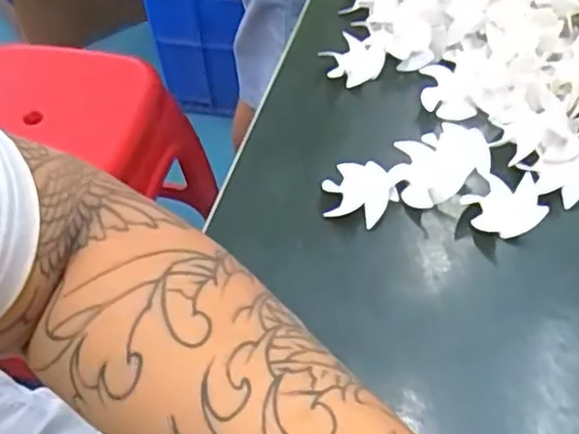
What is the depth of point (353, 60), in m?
0.450
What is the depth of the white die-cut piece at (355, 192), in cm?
38.6
